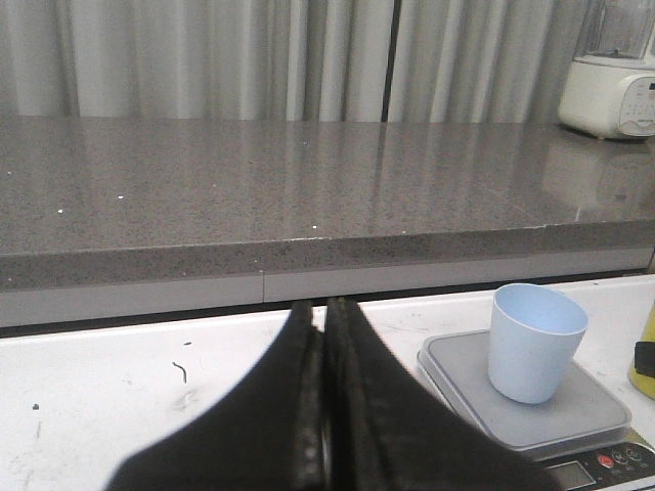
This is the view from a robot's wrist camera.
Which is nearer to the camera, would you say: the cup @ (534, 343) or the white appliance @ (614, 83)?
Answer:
The cup @ (534, 343) and the white appliance @ (614, 83) differ in depth, and the closer of them is the cup.
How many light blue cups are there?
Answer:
One
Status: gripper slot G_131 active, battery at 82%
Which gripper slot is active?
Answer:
G_131
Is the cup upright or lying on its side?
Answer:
The cup is upright.
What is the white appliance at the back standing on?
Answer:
It is standing on the dark, shiny countertop.
